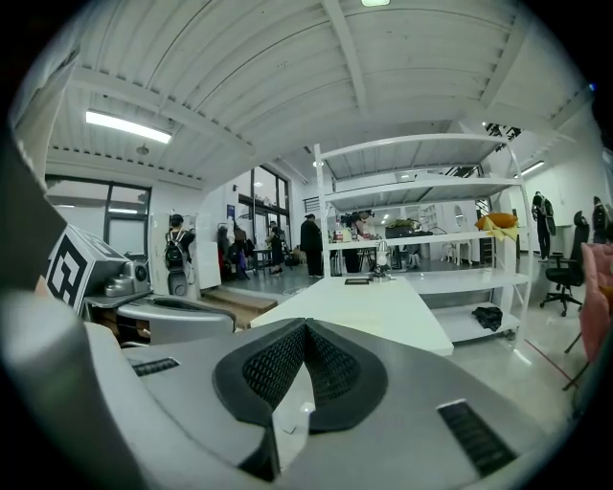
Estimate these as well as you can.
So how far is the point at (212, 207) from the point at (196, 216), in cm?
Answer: 64.9 centimetres
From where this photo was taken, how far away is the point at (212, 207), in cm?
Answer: 320.2 centimetres
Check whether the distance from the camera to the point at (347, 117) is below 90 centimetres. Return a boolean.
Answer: false
